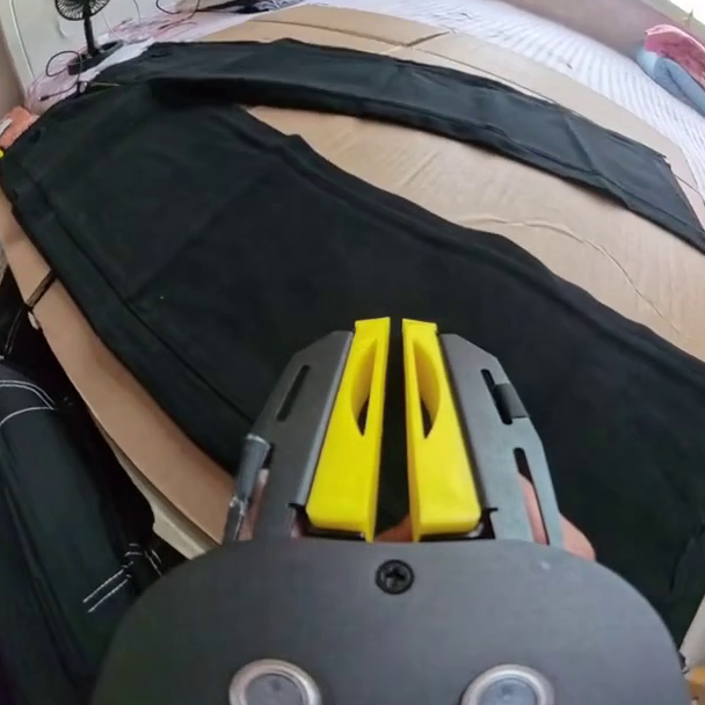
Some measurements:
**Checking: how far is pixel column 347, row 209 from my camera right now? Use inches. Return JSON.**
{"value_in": 10.1}

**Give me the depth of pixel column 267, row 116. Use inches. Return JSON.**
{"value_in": 12.7}

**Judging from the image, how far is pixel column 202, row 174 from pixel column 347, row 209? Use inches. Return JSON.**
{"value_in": 6.2}

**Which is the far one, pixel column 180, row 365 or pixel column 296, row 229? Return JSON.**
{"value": "pixel column 296, row 229"}

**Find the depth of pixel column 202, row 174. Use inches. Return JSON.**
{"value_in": 10.8}

